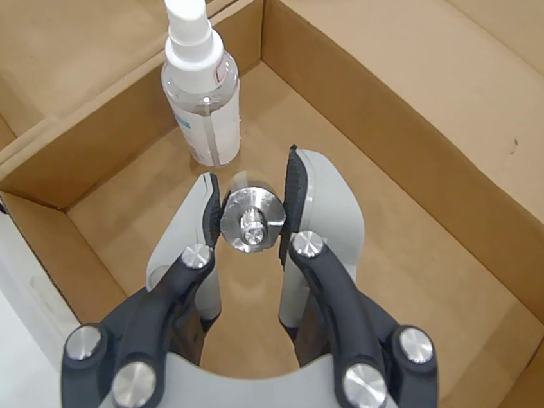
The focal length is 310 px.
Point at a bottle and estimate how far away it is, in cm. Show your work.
Position in the image: (198, 85)
Opposite edges: (163, 92), (234, 61)
Size in pixels = √((234 - 163)² + (92 - 61)²) = 77 px
Real size ≈ 3.9 cm
Distance from the camera = focal length × real size / size in pixels = 310 × 3.9 / 77 = 15.7 cm
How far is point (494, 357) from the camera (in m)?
0.20
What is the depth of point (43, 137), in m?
0.17
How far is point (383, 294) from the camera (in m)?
0.22
